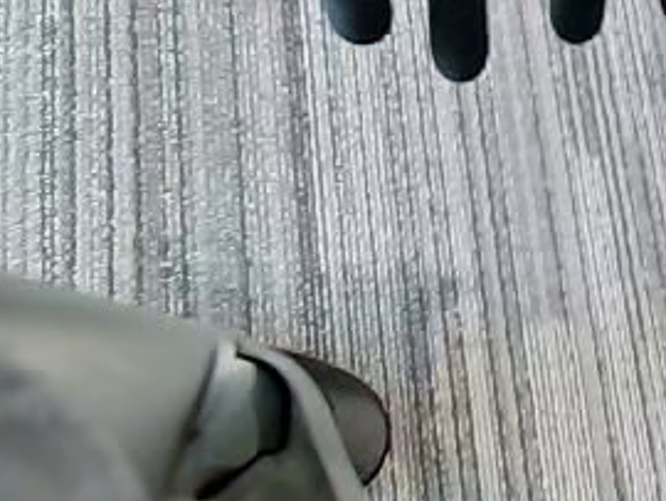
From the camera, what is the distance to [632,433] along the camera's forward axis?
0.390 metres

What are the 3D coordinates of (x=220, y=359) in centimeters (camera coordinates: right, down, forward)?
(-1.9, 1.9, 14.7)

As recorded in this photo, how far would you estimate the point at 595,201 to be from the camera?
41.8 centimetres

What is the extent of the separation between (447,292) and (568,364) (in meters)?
0.078

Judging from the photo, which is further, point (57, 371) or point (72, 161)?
point (72, 161)

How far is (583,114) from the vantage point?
43.0 centimetres

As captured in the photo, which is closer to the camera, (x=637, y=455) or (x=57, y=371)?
(x=57, y=371)

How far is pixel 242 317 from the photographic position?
1.289 feet

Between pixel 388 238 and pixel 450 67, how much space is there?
0.227 m

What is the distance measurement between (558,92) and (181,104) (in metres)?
0.210

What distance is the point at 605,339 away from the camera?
400mm

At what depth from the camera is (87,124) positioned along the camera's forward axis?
1.342 feet

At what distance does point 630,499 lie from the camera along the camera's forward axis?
383mm

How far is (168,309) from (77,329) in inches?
10.64

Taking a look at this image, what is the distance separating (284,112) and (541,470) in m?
0.233

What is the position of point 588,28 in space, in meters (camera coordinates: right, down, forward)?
(0.064, -0.057, 0.178)

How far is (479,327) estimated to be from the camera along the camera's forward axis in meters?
0.398

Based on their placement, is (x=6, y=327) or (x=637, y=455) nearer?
(x=6, y=327)

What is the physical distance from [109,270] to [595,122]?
273 millimetres

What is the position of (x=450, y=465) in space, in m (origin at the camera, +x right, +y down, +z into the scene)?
(0.059, 0.108, 0.383)

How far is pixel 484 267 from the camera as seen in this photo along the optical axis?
0.405 metres
